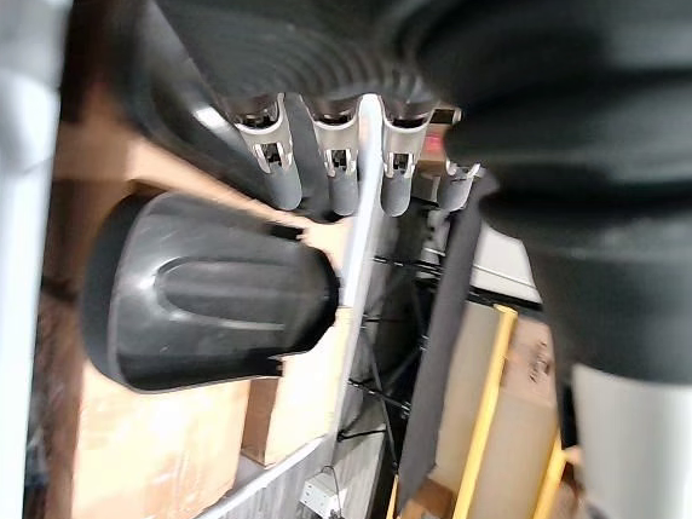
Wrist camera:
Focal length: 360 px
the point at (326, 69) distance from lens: 8.4 cm.
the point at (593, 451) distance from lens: 5.8 cm.
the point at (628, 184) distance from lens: 4.5 cm.
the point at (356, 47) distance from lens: 7.3 cm.
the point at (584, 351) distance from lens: 5.6 cm.
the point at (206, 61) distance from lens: 8.9 cm.
